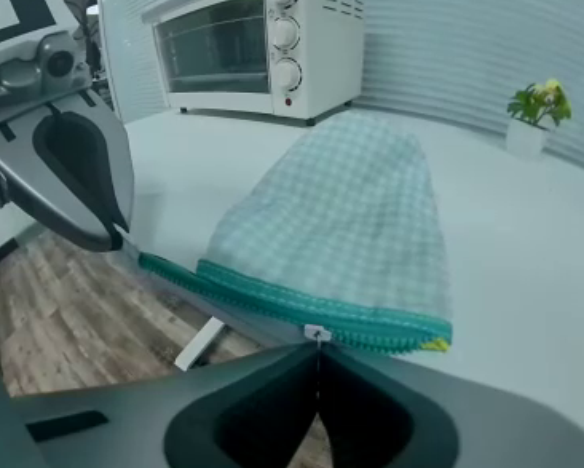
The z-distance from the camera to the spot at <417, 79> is 464 mm.
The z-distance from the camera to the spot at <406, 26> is 407 mm.
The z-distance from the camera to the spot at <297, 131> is 388 mm.
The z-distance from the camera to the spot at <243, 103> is 416 mm.
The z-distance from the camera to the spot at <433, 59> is 421 mm.
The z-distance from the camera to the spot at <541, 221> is 174 mm.
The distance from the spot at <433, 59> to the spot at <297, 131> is 382 mm.
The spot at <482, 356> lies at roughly 92 mm from the camera.
